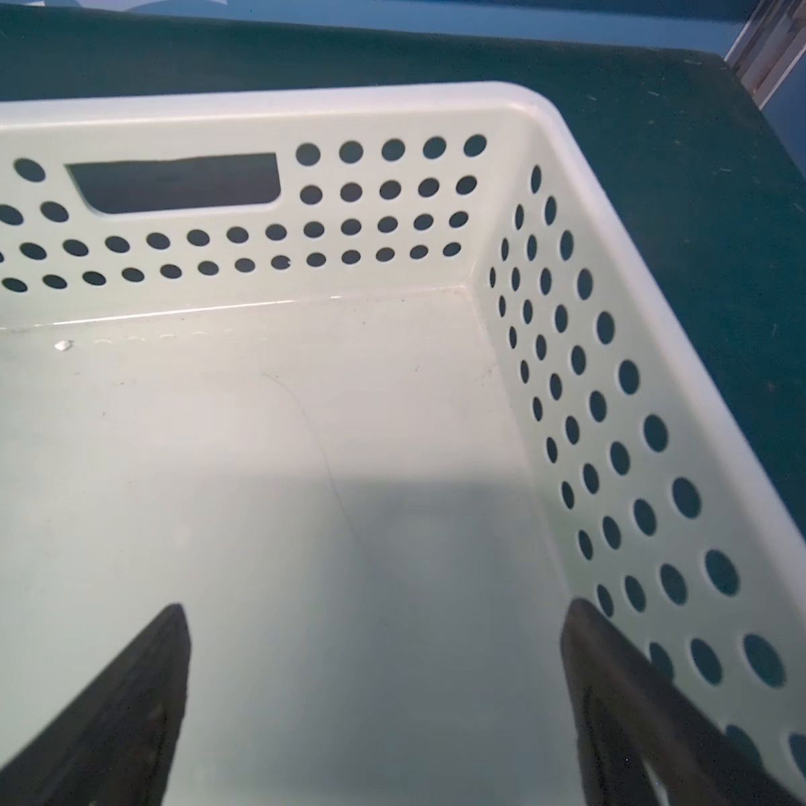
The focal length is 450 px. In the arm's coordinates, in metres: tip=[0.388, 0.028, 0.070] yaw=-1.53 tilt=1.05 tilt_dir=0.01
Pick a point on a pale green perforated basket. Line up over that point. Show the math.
Pale green perforated basket: at (168, 111)
Going straight down, the gripper lands at: (359, 653)
Error right in the picture ≈ -0.066 m
Error up in the picture ≈ 0.134 m
Picture right, in the arm's axes = (cos(yaw), sin(yaw)) = (cos(-1.53), sin(-1.53)) = (0.041, -0.999)
Picture up, in the arm's axes = (-sin(yaw), cos(yaw)) = (0.999, 0.041)
Move = error right · picture right + error up · picture up = -0.066 · (0.041, -0.999) + 0.134 · (0.999, 0.041) = (0.131, 0.071) m
Target = tip + move = (0.388, 0.028) + (0.131, 0.071) = (0.519, 0.099) m
Distance to move = √(0.131² + 0.071²) = 0.149 m
Already lined up (within 0.02 m)? 0.149 ≥ 0.02, so no
